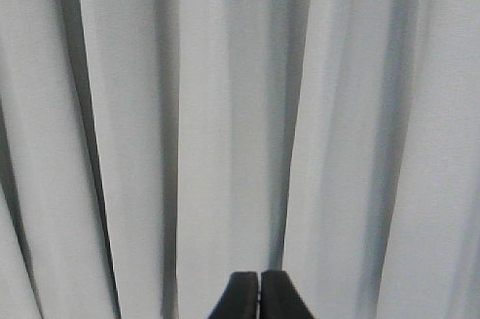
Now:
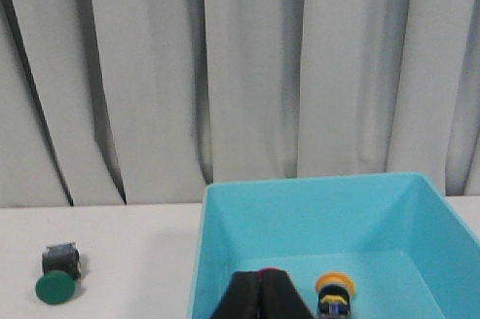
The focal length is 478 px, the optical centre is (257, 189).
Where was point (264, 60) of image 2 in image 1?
[343, 263]
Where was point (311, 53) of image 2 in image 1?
[395, 267]
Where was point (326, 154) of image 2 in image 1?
out of view
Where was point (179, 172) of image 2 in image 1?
out of view
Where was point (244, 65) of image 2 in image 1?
[322, 268]
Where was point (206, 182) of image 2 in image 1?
out of view
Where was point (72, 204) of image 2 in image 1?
out of view
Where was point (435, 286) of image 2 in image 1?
out of view
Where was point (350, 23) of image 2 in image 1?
[442, 248]
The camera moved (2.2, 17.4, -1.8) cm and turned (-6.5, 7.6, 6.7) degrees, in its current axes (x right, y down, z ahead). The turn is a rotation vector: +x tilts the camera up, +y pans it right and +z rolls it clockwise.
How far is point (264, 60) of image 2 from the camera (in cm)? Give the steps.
Match in image 1: (343, 263)
Lens distortion: small
Without the rotation = (343, 263) rotated by (6.5, -7.6, -6.7) degrees = (283, 201)
Disparity in y = 201 − 60 = 141 px
Pixels from centre = 201 − 189 = 12 px
Depth = (focal length × move down − pixels from centre × move ahead) / disparity = (478 × 17.4 − 12 × (-1.8)) / 141 = (8317.2 − (-21.6)) / 141 = 8338.8 / 141 = 59.1 cm
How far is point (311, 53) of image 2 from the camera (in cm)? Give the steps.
Match in image 1: (395, 267)
Lens distortion: small
Without the rotation = (395, 267) rotated by (6.5, -7.6, -6.7) degrees = (332, 198)
Disparity in y = 198 − 53 = 145 px
Pixels from centre = 198 − 189 = 9 px
Depth = (focal length × move down − pixels from centre × move ahead) / disparity = (478 × 17.4 − 9 × (-1.8)) / 145 = (8317.2 − (-16.2)) / 145 = 8333.4 / 145 = 57.5 cm
